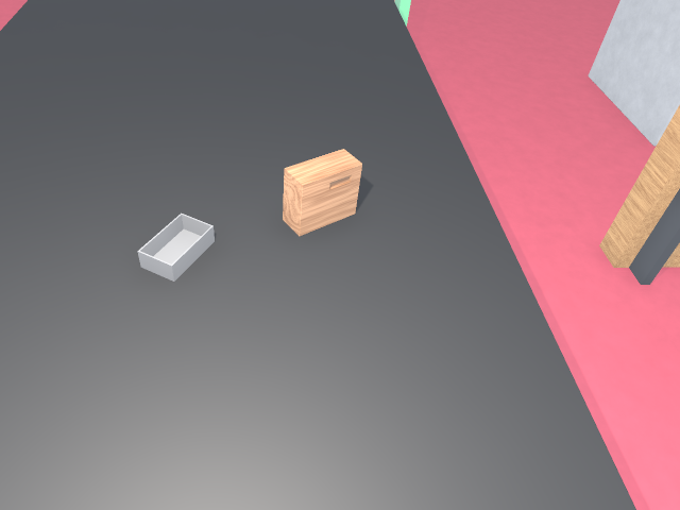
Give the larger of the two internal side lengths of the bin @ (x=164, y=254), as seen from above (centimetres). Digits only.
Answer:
7
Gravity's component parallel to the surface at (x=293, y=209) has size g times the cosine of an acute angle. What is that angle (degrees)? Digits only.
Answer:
0
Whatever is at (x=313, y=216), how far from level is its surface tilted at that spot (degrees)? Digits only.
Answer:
90
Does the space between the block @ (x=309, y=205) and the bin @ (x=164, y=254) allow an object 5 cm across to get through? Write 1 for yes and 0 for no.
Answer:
1
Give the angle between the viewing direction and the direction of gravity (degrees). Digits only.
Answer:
47
